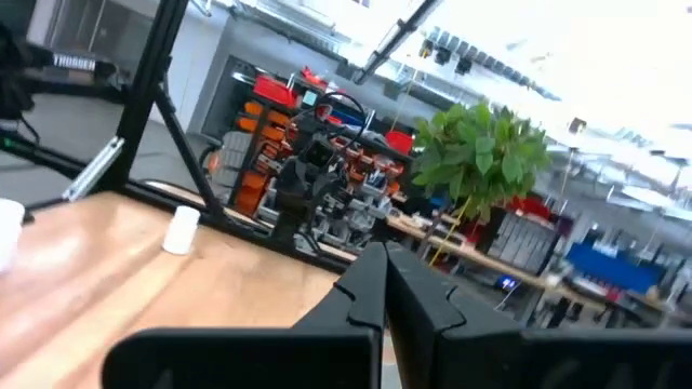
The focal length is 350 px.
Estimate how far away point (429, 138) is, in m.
0.56
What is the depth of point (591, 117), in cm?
384.0
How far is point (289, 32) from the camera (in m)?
4.33
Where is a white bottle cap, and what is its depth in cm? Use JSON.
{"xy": [178, 238], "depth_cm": 55.6}
